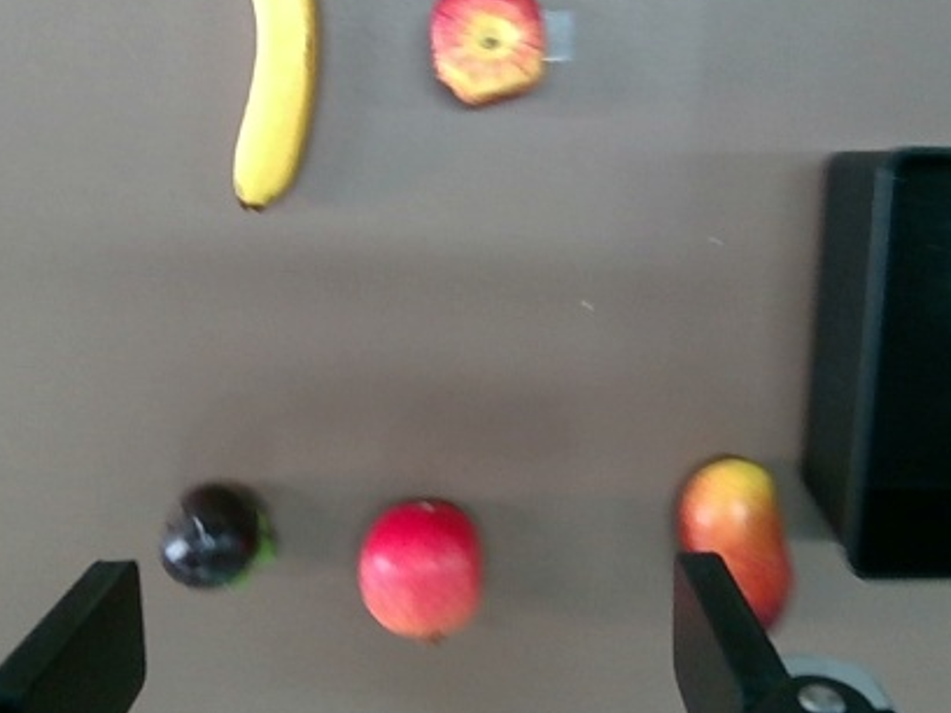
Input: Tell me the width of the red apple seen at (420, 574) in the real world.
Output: Maybe 7.5cm.
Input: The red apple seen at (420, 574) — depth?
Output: It's about 53.2cm away.
